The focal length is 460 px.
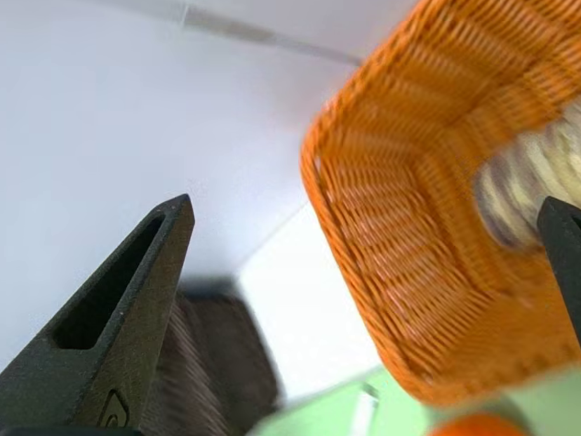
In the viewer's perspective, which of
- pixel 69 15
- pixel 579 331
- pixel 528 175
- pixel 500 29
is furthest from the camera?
pixel 500 29

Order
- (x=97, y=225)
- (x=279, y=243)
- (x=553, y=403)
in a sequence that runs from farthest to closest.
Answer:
(x=279, y=243) → (x=97, y=225) → (x=553, y=403)

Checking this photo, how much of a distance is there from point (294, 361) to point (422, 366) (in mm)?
236

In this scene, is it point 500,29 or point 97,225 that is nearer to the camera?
point 500,29

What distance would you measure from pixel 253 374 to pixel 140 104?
13.01 inches

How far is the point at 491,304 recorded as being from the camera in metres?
0.297

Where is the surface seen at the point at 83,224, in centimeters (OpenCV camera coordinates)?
(-14.1, 0.5, 32.3)

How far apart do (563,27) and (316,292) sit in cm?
30.1

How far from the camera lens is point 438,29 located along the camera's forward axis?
0.253 meters

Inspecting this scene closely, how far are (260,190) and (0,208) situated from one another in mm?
181

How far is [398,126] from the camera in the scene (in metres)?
0.313

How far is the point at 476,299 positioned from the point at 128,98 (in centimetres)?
24.9

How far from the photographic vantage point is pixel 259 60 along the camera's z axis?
0.815 ft

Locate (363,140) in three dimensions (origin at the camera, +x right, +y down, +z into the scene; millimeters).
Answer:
(51, -54, 316)

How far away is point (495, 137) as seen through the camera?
0.298 m

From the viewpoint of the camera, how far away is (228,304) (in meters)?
0.517

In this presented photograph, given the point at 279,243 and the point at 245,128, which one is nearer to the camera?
the point at 245,128

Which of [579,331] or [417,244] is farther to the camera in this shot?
[417,244]

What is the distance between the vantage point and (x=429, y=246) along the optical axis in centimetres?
32.2

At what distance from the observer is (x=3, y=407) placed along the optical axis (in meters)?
0.066

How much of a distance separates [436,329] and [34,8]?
26.5cm

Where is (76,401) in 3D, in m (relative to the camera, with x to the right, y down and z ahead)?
(-0.030, 0.026, 0.066)

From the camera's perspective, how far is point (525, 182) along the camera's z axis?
0.768ft
